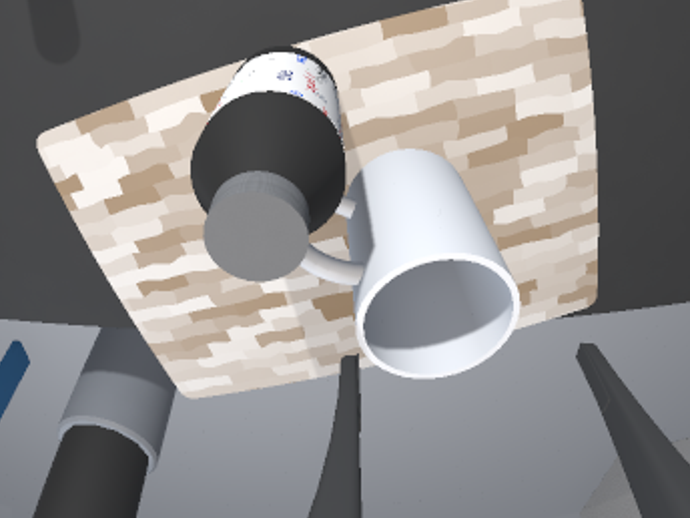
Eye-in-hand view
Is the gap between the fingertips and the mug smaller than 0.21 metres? yes
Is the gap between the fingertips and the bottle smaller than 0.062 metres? no
